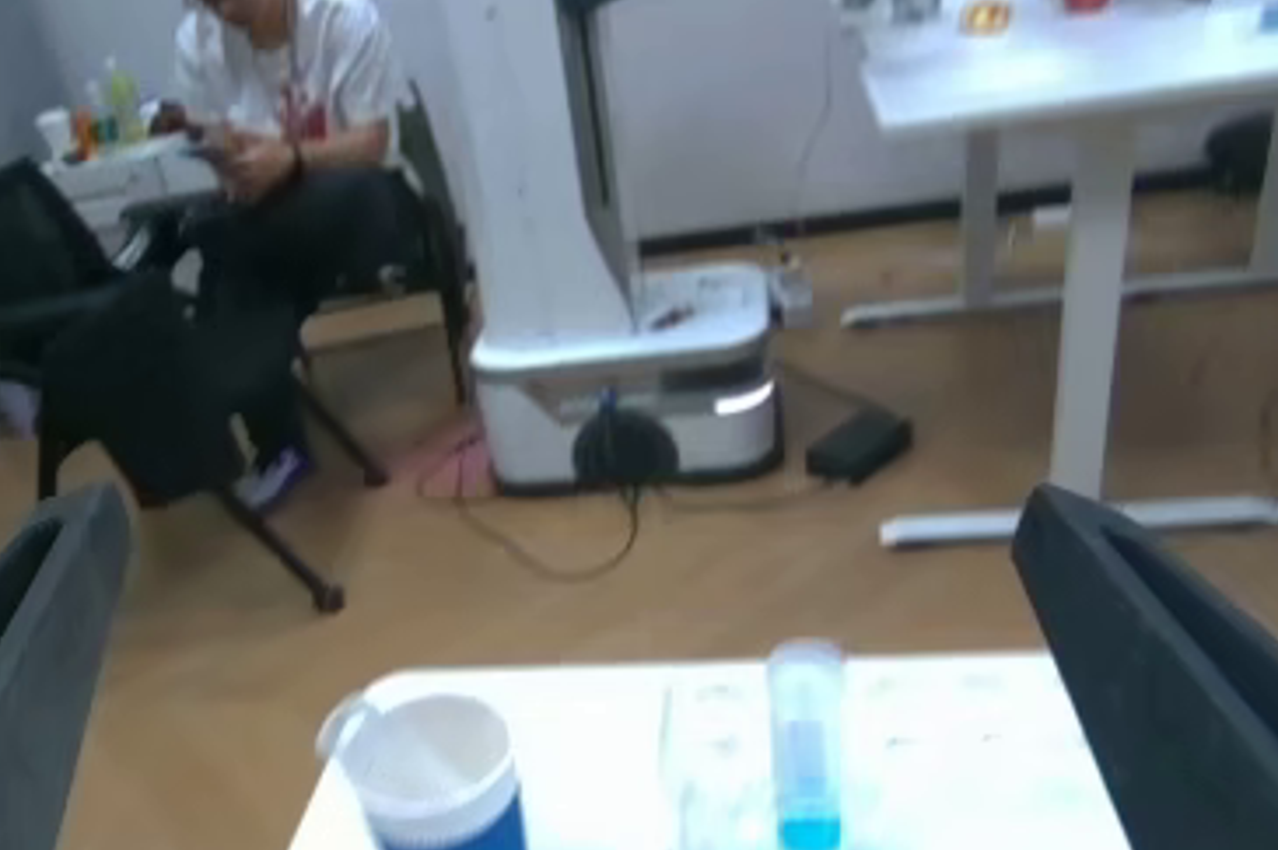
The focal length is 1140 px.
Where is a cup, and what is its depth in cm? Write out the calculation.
Pixel: (421, 753)
Endpoints: (375, 837), (509, 755)
Size in pixels = sqrt((509 - 375)^2 + (837 - 755)^2) = 157 px
Physical size: about 6.5 cm
Depth = focal length * physical size / size in pixels = 1140 * 6.5 / 157 = 47.2 cm
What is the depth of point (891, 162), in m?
3.158
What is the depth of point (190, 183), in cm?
280.8
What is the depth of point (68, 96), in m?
3.319
